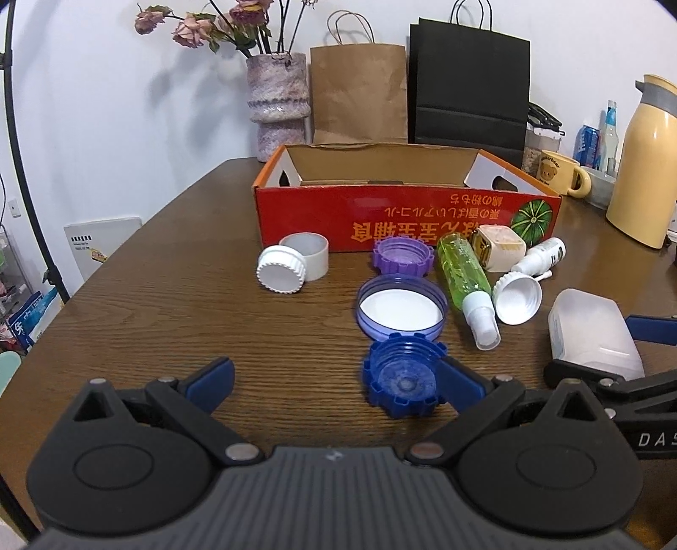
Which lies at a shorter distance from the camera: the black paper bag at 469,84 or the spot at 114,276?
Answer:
spot at 114,276
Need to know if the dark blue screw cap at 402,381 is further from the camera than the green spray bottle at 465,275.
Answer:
nope
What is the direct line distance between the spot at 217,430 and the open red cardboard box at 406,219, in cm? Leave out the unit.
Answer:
26.7
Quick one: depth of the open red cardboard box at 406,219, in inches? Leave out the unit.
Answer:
11.6
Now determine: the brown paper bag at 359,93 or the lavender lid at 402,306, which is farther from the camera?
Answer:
brown paper bag
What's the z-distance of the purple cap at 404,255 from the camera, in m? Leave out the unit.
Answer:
0.275
